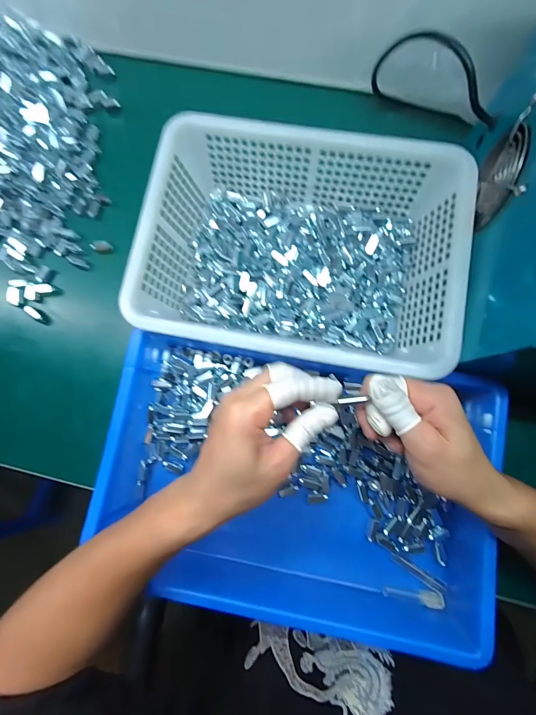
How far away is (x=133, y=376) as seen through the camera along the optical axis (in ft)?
1.007

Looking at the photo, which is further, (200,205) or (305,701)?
(200,205)

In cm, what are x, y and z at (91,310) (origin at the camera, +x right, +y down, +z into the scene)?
(-23.3, -6.3, 40.2)

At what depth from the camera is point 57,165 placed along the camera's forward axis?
1.310 ft

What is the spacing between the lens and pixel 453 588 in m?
0.306

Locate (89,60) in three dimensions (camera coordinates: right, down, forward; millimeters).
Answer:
(-251, -416, 425)

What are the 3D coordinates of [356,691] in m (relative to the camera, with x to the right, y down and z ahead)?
(0.066, 0.251, 0.228)

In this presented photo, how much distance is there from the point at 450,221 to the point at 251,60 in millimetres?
367

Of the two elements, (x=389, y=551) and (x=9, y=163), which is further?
(x=9, y=163)

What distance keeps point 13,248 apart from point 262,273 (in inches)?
12.75

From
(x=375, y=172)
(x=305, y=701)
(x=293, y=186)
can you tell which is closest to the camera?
(x=305, y=701)

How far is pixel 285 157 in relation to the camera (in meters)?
0.334

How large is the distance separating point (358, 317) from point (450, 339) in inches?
4.12

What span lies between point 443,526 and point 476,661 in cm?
10.0

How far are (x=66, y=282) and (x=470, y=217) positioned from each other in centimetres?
46.8

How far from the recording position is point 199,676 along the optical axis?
1.421 ft

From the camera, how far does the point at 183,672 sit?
433 mm

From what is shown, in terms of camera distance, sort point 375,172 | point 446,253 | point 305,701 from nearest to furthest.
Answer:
point 305,701 < point 446,253 < point 375,172

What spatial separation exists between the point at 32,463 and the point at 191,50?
0.604 metres

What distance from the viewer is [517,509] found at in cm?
21.6

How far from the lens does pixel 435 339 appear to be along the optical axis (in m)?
0.291

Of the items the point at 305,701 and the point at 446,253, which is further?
the point at 446,253

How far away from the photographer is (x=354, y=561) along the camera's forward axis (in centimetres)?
32.2
